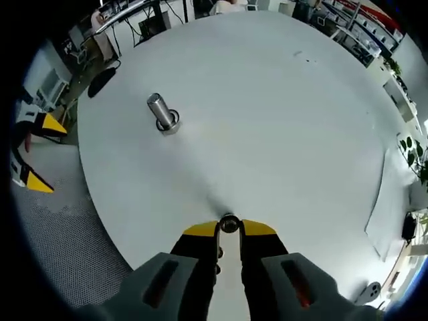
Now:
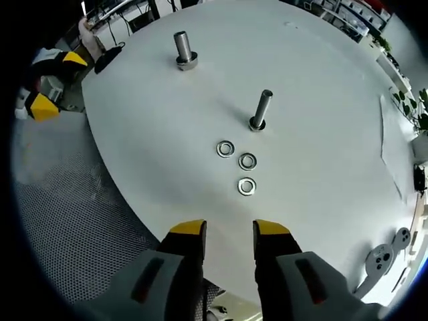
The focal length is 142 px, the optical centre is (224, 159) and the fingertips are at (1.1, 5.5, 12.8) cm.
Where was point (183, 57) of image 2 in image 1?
[163, 123]
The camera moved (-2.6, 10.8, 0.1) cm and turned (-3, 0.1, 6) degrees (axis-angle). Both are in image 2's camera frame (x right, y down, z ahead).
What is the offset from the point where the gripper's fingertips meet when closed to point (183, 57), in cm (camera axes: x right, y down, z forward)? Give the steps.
Match in image 1: (163, 123)
Lens distortion: too large to triangulate
Depth by eye ≈ 17.0 cm
Right of the camera ≈ -6.2 cm
Down from the camera ≈ -15.7 cm
From the fingertips = (right, down, depth) - fingertips = (-6.2, -15.7, 17.0) - (1.1, 5.5, 12.8) = (-7.3, -21.2, 4.2) cm
Is that point where the fingertips would close? no
